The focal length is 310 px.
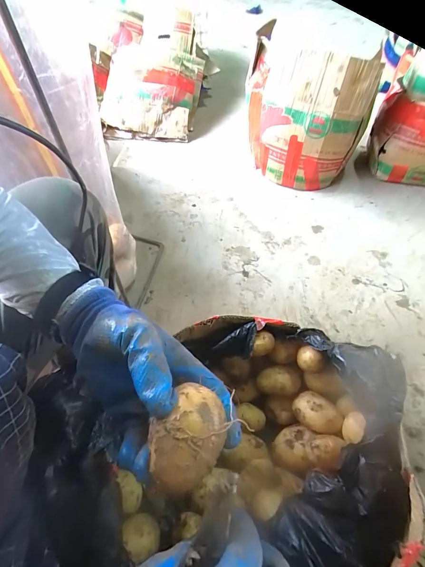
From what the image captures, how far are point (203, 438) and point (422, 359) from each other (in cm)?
72.3

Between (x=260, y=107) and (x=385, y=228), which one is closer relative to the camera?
(x=385, y=228)

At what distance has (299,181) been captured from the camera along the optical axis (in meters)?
1.08

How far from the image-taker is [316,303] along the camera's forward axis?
2.669ft

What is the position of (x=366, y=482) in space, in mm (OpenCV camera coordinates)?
(202, 262, 408)

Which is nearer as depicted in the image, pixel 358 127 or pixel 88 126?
pixel 88 126

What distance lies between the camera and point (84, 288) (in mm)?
287

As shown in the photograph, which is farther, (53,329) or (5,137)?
(5,137)

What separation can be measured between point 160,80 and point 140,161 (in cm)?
31.2

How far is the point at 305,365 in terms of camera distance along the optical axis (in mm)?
574

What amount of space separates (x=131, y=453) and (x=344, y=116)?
1.02 metres

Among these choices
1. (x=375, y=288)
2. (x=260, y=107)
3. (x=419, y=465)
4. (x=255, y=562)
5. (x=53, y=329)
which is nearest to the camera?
(x=255, y=562)

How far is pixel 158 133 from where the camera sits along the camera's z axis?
1.24m

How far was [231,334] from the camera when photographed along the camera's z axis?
0.58 meters

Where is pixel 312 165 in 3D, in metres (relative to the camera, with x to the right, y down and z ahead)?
(0.331, -0.391, 1.030)

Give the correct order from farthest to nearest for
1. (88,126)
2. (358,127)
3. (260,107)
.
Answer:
(260,107), (358,127), (88,126)

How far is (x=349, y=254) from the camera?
0.91 meters

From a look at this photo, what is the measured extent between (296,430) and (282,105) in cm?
93.1

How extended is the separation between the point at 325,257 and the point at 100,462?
0.75 m

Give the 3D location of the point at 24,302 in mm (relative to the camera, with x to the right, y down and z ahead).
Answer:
(-173, 17, 285)

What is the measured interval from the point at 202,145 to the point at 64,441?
114.4 cm

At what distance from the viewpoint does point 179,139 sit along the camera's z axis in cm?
123.9

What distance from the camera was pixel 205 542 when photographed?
0.19 meters
